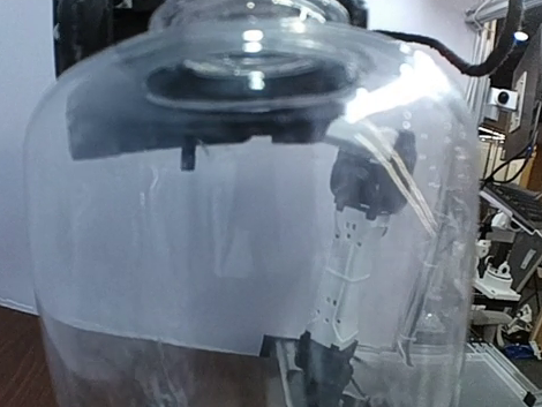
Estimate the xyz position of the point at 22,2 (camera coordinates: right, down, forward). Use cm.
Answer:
(-48.2, -39.7, 58.4)

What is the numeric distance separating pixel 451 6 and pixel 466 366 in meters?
0.76

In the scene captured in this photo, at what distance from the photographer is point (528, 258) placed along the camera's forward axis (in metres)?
1.23

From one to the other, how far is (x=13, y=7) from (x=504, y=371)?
130.8 cm

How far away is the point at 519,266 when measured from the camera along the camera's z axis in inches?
47.81

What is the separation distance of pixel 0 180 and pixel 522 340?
3247 millimetres

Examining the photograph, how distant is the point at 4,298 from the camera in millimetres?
685

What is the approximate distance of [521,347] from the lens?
7.442 ft

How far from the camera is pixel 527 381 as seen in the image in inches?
26.73

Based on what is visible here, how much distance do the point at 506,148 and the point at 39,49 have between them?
945 millimetres

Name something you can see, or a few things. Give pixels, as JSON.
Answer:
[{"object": "bottle", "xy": [243, 228]}]

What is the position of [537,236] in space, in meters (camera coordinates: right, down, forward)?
(0.462, 0.054, 0.563)

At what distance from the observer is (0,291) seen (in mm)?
687

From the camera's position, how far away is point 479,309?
1.19 meters

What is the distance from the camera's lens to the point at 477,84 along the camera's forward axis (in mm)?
670
